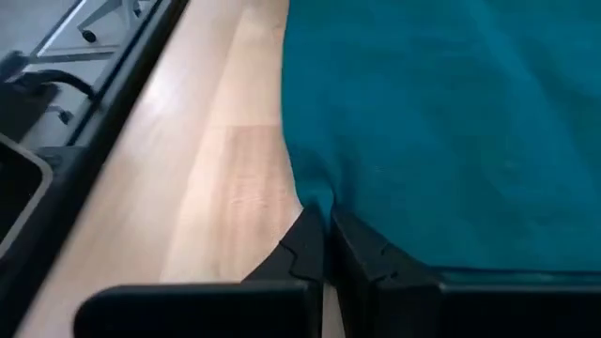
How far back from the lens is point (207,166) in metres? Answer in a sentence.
The picture puts point (207,166) at a depth of 0.122 m.
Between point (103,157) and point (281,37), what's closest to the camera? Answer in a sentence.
Of point (103,157) and point (281,37), the lower depth value goes to point (103,157).
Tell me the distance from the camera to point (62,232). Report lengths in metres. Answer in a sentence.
In this image, the depth of point (62,232) is roughly 0.114 m.
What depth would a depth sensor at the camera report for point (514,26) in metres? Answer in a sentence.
Seen from the camera, point (514,26) lies at a depth of 0.152 m.
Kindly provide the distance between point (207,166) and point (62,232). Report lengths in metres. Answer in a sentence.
Point (207,166) and point (62,232) are 0.059 m apart.
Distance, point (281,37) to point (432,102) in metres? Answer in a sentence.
The Euclidean distance from point (281,37) to point (432,102) measures 0.084 m.
